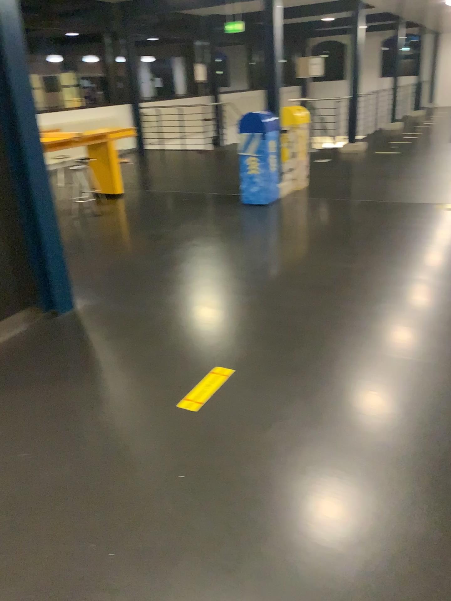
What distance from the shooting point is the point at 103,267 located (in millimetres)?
4324

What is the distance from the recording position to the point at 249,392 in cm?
247

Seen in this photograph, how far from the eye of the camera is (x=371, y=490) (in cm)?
184

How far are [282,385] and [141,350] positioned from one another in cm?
89

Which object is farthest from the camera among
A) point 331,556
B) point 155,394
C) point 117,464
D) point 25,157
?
point 25,157

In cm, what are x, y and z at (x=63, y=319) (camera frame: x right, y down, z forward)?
(-109, 17, 338)

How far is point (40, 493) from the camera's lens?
192cm

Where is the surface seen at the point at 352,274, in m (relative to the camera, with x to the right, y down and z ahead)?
(0.98, -0.15, 3.83)

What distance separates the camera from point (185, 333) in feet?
10.2

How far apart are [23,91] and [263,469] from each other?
259cm

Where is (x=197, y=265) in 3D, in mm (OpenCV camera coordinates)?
(-230, -242, 4230)

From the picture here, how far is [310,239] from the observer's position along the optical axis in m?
4.69

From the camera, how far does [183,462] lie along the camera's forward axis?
2.04 metres

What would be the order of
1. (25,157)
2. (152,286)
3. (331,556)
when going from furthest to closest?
(152,286), (25,157), (331,556)

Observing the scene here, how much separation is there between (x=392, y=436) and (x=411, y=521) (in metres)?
0.45

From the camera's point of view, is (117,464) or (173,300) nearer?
(117,464)

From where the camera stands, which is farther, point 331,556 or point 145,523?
point 145,523

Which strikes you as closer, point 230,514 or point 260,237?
point 230,514

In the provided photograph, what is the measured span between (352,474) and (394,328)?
1.29 meters

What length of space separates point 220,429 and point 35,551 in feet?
2.82

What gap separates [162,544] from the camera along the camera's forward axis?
5.49 ft

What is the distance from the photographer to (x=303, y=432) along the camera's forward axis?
2166 mm

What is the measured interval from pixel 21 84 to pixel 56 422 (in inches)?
80.2
